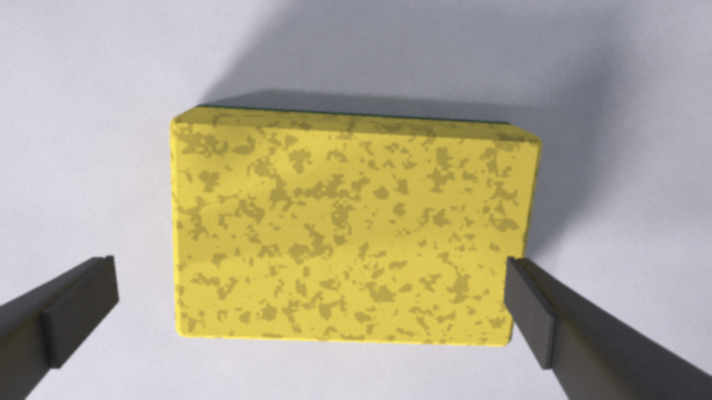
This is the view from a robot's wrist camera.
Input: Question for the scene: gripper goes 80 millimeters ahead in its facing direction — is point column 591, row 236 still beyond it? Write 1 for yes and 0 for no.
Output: 0
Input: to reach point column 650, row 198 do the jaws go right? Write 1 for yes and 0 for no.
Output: 1
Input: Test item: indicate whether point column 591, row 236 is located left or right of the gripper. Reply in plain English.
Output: Easy: right.
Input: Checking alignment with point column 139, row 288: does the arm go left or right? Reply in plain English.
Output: It's left for point column 139, row 288.
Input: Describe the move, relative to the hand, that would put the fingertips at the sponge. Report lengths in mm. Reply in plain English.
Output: To get to the sponge: 9 millimeters to the right, 7 millimeters up and 21 millimeters forward.
